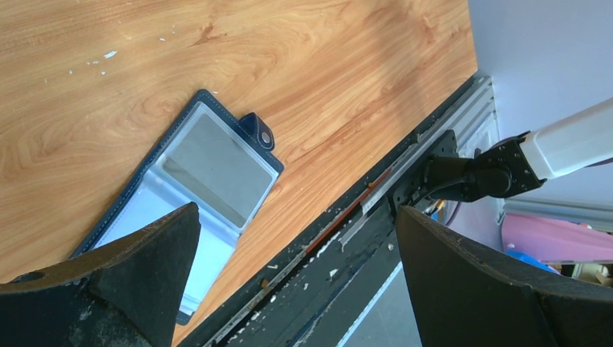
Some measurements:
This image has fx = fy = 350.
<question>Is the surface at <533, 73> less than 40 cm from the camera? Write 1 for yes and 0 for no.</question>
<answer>0</answer>
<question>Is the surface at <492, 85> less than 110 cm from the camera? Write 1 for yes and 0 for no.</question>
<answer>1</answer>
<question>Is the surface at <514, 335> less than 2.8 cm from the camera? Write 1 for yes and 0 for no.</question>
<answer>0</answer>
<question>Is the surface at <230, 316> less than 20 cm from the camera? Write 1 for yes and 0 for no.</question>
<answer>0</answer>
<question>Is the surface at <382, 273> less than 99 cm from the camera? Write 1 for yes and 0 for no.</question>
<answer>1</answer>
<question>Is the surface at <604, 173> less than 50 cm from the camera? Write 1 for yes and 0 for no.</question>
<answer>0</answer>
